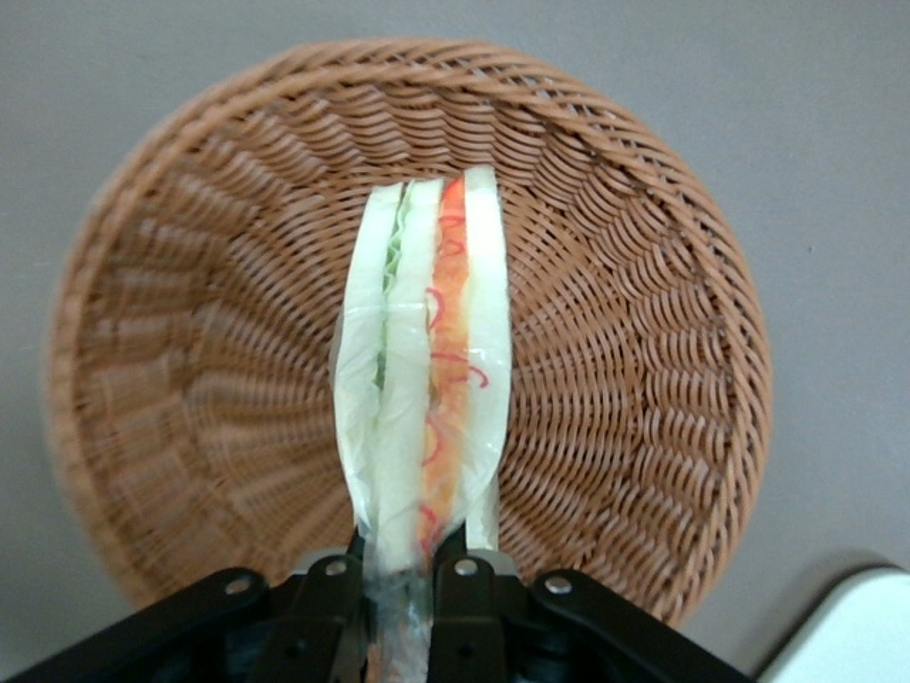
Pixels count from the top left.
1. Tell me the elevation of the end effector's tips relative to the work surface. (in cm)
11.8
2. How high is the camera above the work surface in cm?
26.9
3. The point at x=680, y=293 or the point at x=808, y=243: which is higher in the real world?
point at x=680, y=293
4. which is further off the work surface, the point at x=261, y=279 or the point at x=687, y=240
point at x=687, y=240
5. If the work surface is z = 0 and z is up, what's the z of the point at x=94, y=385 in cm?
4.8
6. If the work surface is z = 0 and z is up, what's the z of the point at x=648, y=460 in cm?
2.3
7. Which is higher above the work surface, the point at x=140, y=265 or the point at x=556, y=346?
point at x=140, y=265
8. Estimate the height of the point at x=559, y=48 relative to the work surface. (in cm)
0.0
